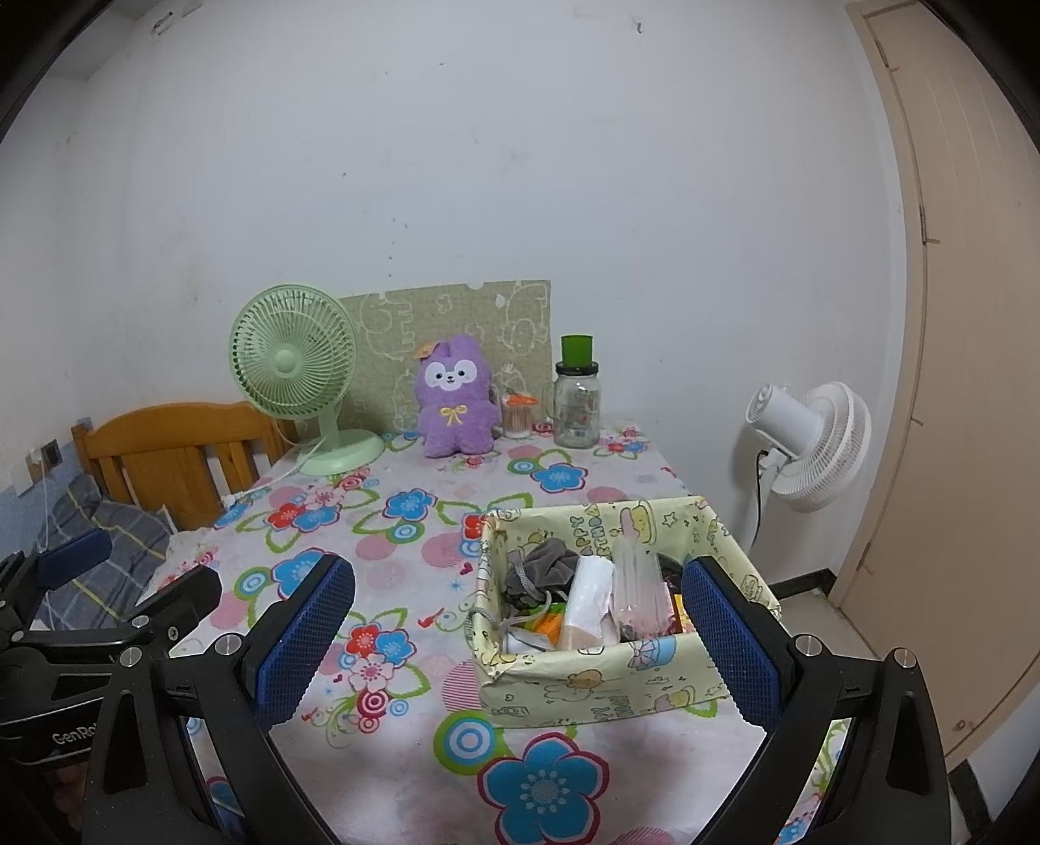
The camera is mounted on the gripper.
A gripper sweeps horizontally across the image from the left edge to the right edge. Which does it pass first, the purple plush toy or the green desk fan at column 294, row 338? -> the green desk fan
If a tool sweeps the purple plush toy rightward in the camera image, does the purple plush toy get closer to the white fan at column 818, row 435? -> yes
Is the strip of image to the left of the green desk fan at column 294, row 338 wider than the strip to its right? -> no
